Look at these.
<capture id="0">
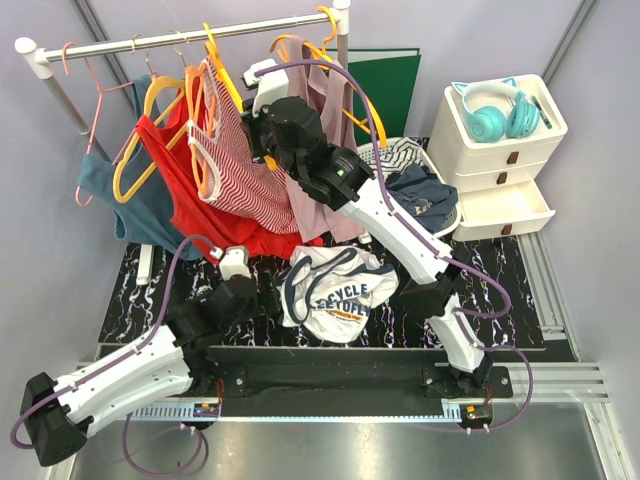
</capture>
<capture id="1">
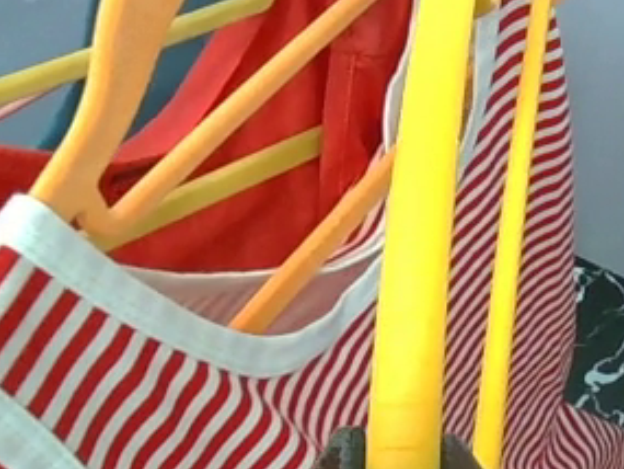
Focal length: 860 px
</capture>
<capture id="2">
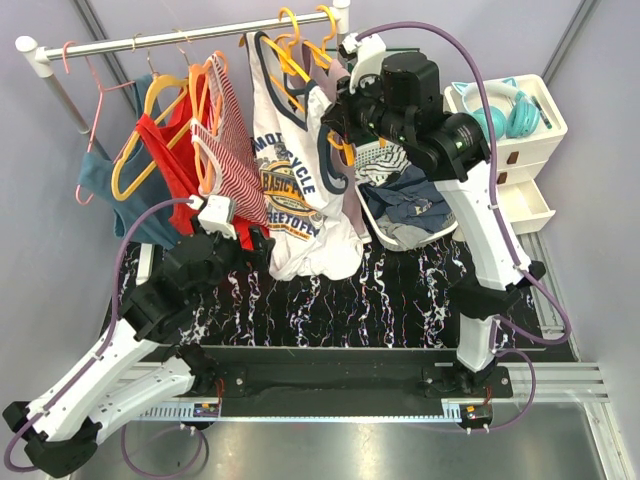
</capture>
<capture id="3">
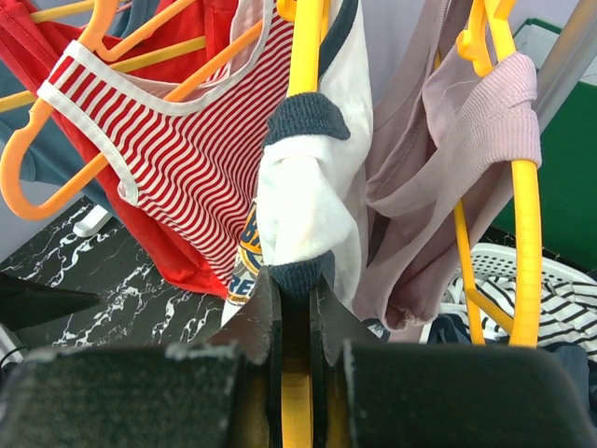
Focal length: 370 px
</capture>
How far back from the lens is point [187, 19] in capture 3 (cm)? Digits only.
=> 37.9
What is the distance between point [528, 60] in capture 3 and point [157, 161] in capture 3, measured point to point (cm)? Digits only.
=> 31.0
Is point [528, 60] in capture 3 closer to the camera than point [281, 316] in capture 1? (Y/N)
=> Y.
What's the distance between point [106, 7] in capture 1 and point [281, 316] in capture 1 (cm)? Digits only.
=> 11.1
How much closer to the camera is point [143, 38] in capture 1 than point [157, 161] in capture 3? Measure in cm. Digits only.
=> 14.6
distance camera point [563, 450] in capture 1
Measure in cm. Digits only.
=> 50.4
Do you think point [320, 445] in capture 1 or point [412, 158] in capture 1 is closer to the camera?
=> point [412, 158] in capture 1
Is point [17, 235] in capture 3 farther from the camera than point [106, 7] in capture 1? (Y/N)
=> Y.
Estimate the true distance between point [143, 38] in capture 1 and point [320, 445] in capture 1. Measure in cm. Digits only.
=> 14.1
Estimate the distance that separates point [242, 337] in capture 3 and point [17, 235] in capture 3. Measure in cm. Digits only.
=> 80.3
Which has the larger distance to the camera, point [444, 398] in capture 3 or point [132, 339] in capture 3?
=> point [132, 339] in capture 3
